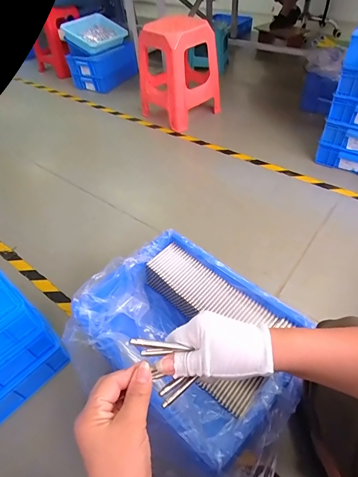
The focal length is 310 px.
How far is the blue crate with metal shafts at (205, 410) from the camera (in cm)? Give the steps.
Opposite edges: (65, 327), (312, 327)
Physical span ≈ 52.4 cm
Apparent span = 312 - 65 = 247 px
Depth = focal length · physical span / apparent span = 310 · 52.4 / 247 = 65.8 cm
